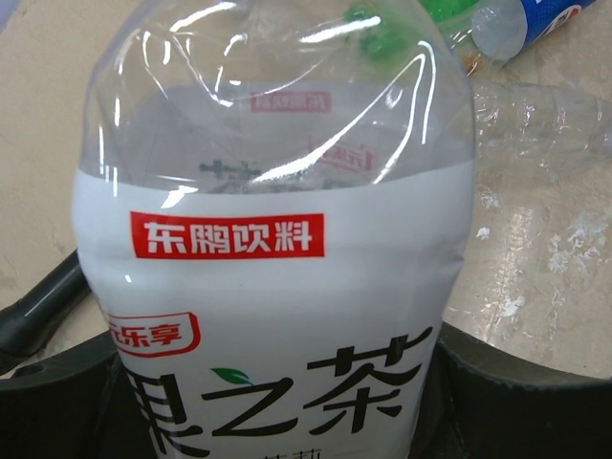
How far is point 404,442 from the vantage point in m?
0.084

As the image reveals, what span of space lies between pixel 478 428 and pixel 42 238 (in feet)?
1.395

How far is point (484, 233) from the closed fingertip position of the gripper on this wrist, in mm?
202

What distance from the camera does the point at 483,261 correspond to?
28.5 cm

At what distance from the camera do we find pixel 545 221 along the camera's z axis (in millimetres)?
283

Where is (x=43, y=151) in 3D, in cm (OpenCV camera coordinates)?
(-28.7, -8.7, 39.4)

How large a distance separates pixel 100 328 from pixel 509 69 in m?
0.425

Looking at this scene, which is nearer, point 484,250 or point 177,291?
point 177,291

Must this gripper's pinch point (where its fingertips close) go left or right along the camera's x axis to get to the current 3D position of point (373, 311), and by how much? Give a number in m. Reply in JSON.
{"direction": "right", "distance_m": 0.018}

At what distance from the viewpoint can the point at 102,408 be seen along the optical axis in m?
0.077

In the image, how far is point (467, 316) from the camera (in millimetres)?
277

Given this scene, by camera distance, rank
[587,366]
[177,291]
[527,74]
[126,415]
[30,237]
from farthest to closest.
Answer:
[30,237] > [527,74] > [587,366] > [126,415] > [177,291]

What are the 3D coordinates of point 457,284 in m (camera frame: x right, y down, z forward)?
(0.111, 0.040, 0.285)

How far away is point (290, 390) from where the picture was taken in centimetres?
6.6

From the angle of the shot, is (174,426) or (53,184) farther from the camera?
(53,184)

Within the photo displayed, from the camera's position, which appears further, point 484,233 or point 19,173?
point 19,173

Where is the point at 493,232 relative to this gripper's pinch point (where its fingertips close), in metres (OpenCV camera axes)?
(0.149, -0.024, 0.140)

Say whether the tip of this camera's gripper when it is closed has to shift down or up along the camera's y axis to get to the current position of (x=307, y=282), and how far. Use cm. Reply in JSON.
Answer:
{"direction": "up", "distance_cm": 1.7}

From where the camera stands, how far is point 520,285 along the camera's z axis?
0.904ft

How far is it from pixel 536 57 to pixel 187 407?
0.375 m

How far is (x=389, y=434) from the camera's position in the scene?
0.078 meters

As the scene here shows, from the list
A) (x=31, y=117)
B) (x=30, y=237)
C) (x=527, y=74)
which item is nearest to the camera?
(x=527, y=74)

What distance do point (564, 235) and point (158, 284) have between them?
309mm

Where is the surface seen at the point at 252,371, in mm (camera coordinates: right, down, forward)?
(-10, 23, 62)

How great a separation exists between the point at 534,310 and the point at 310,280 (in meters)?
0.275

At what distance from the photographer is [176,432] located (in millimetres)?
72

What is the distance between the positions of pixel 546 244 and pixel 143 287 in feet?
0.992
